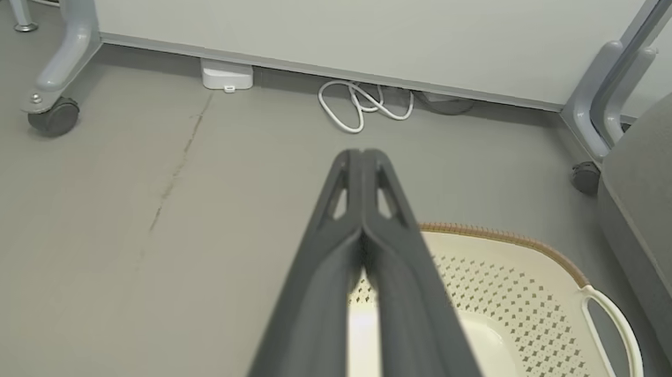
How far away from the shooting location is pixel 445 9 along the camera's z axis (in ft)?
2.31

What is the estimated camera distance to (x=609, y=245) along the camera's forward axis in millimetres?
728

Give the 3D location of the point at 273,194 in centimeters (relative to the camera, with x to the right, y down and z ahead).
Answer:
(-9.4, 0.7, 68.0)

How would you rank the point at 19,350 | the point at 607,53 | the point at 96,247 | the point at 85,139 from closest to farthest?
the point at 19,350, the point at 96,247, the point at 85,139, the point at 607,53

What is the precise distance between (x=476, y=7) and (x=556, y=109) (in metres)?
0.32

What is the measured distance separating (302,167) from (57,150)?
36.5cm

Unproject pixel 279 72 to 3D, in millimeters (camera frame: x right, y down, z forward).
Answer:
(-119, -244, 892)

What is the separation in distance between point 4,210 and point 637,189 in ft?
2.83

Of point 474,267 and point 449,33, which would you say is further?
point 449,33

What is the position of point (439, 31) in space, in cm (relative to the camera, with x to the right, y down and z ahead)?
(18.8, -28.5, 73.7)

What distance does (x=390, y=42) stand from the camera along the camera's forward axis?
75.6 centimetres

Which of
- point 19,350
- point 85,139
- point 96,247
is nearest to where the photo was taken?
point 19,350

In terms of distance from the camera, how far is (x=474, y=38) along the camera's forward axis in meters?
0.75

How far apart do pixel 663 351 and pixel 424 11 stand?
640 millimetres

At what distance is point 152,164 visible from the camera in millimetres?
677

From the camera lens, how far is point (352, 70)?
80.4 cm

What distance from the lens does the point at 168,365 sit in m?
0.50

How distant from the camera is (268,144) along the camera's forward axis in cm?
74.8

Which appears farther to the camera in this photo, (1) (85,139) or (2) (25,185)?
(1) (85,139)

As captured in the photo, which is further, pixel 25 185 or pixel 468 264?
pixel 25 185

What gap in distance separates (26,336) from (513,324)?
56.0cm

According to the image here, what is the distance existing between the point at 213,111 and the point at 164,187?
0.619 ft

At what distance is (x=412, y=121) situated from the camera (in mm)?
865
